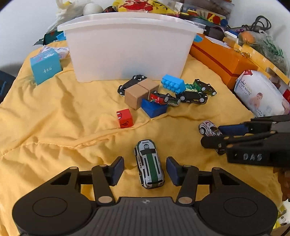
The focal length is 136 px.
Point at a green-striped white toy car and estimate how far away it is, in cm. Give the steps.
Position in the image: (149, 164)
Opposite edges: (137, 166), (160, 161)
Apparent size = √((160 − 137)² + (166 − 161)²) = 24 px
Actual size ≈ 2.7 cm
Depth = focal length × actual size / apparent size = 136 × 2.7 / 24 = 15.3 cm
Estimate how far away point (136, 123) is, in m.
0.207
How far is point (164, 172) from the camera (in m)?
0.160
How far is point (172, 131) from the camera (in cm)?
20.2
